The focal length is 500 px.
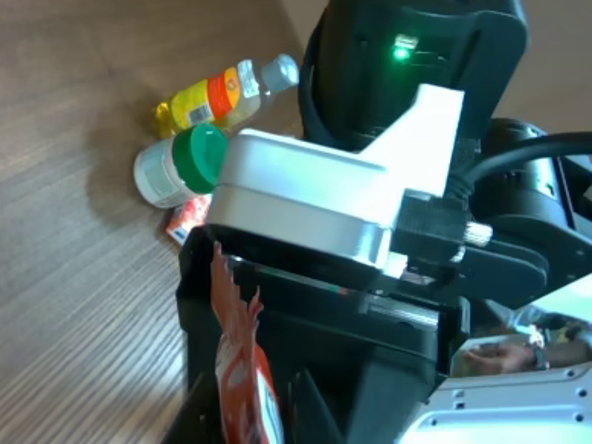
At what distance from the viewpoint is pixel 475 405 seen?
42.2 cm

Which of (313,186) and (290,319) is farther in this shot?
(290,319)

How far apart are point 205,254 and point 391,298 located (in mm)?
65

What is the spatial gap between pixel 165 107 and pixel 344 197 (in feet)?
1.503

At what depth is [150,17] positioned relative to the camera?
55.7cm

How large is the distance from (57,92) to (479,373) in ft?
1.486

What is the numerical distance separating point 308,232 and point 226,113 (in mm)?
414

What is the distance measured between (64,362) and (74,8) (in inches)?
13.20

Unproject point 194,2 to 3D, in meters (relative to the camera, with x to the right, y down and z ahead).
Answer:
(-0.135, -0.291, 0.642)

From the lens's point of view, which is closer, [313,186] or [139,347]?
[313,186]

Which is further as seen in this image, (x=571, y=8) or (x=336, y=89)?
(x=571, y=8)

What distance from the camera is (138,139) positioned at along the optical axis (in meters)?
0.498

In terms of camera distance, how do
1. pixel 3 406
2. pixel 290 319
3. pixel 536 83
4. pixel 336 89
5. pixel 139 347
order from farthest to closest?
pixel 536 83 > pixel 139 347 > pixel 3 406 > pixel 336 89 > pixel 290 319

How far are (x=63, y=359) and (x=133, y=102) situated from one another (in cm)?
26.6

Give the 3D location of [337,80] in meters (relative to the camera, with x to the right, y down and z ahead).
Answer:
(0.015, -0.051, 0.181)

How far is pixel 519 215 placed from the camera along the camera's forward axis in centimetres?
19.6

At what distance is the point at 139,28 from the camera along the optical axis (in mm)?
538

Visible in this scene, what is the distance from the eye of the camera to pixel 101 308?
41.5cm

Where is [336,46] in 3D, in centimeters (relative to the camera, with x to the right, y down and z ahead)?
(1.4, -6.2, 17.5)

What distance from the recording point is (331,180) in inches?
4.32

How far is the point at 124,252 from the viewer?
45.0 cm

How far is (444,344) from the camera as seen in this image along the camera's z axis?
16.8cm

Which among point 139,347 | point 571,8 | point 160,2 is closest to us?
point 139,347
